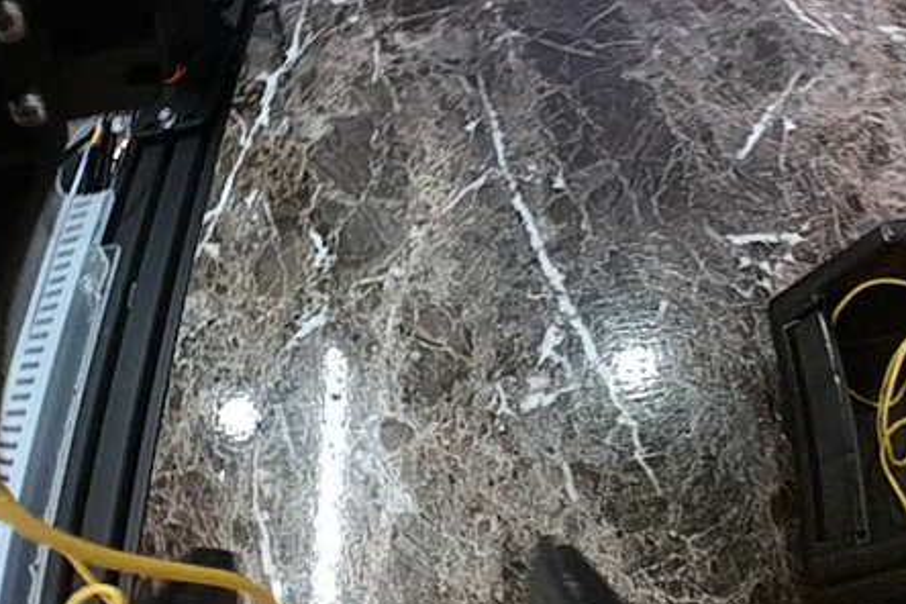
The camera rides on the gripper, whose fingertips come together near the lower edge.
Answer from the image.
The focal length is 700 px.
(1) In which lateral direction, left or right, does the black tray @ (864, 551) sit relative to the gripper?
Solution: right
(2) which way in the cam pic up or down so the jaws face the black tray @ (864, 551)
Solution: down
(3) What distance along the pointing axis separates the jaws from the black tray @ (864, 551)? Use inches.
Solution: ~2.0 in
